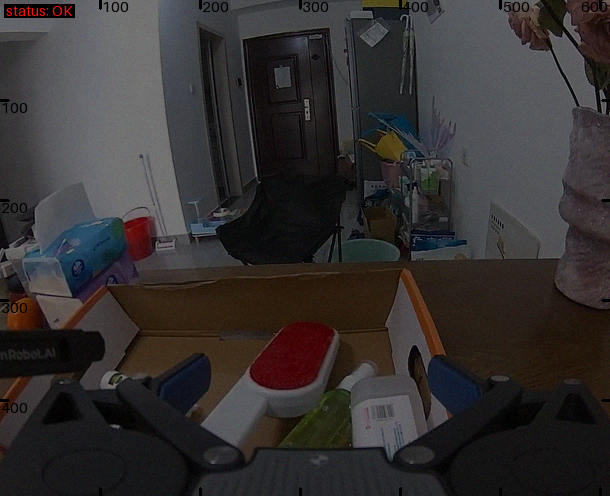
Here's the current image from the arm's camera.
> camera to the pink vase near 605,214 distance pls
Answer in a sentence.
It's about 0.257 meters away.
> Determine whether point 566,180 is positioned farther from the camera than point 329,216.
no
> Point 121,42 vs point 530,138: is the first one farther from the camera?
yes
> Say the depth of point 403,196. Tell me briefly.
2.078 meters.
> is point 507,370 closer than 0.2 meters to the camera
no
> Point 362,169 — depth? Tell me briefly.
Approximately 2.875 meters.
